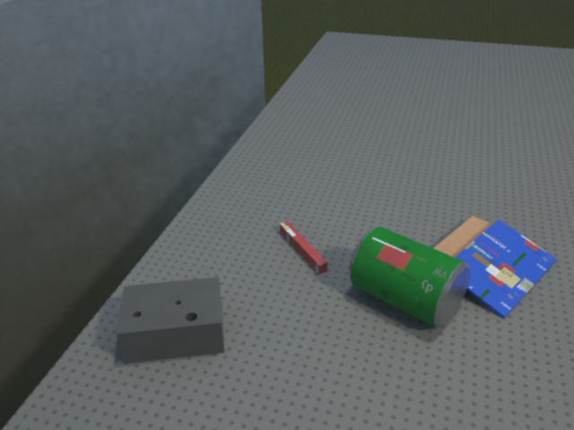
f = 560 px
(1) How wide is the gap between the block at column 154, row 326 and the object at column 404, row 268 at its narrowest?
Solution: Around 14.2 cm.
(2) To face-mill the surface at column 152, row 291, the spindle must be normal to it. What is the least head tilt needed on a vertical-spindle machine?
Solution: Around 0 degrees.
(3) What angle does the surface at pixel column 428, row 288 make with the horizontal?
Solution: Around 53 degrees.
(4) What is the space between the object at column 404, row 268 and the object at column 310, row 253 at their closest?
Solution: Around 4.2 cm.
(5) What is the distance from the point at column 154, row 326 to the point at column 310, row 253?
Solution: Around 21.6 cm.
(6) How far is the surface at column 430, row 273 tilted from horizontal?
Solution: Around 32 degrees.
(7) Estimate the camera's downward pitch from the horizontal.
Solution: Around 34 degrees.
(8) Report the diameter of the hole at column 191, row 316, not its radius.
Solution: Around 1.2 cm.
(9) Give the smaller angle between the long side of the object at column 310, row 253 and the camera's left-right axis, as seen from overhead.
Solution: Around 61 degrees.
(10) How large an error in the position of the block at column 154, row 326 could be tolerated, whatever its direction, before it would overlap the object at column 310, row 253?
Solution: Around 12.2 cm.
